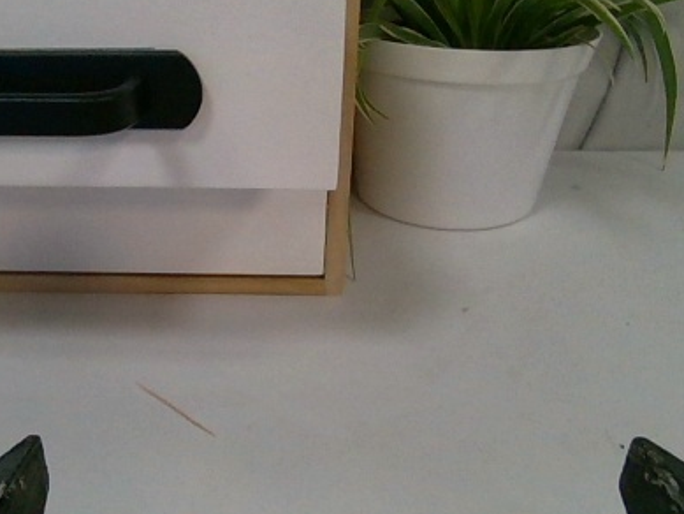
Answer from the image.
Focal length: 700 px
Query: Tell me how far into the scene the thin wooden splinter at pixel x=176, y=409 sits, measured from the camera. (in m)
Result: 0.336
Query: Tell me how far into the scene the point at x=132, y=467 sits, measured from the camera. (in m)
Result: 0.299
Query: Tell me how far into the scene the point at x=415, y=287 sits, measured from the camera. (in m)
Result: 0.456
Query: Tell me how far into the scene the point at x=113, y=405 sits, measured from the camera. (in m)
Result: 0.335
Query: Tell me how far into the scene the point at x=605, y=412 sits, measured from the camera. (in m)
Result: 0.353
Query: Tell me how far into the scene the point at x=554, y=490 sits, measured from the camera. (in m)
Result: 0.303
